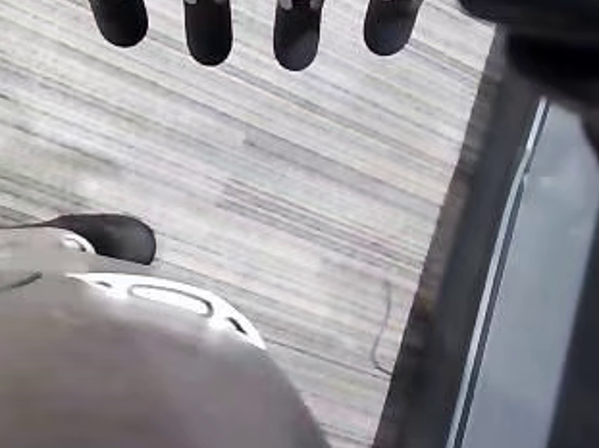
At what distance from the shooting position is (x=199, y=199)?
585 mm

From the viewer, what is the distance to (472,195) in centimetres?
65.7

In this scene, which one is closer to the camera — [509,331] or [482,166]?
[509,331]

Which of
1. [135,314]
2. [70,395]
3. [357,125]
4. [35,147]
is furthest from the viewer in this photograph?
[357,125]

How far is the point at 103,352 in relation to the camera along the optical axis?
0.125m

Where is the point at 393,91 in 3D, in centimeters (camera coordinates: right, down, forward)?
(10.7, -15.1, 65.9)

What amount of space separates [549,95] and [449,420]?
0.510m

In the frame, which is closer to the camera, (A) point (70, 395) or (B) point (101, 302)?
(A) point (70, 395)

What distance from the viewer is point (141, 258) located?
541 mm

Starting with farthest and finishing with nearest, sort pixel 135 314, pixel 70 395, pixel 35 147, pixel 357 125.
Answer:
pixel 357 125, pixel 35 147, pixel 135 314, pixel 70 395

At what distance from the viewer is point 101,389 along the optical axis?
0.112 meters

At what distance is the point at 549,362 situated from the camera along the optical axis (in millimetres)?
566

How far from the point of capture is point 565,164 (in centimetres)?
57.9

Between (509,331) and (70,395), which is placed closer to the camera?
(70,395)

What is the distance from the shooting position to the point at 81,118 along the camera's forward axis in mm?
546

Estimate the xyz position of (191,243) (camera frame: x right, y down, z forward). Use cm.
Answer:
(-10.7, 1.9, 58.3)

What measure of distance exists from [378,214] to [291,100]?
0.517 ft

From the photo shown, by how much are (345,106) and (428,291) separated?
0.227 meters

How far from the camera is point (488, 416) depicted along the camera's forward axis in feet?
1.782

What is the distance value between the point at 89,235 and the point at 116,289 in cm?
37.9

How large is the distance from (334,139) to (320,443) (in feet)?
1.715

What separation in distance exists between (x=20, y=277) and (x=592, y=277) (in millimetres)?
561

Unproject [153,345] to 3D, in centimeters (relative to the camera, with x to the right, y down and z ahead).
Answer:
(-3.3, 2.7, 13.4)
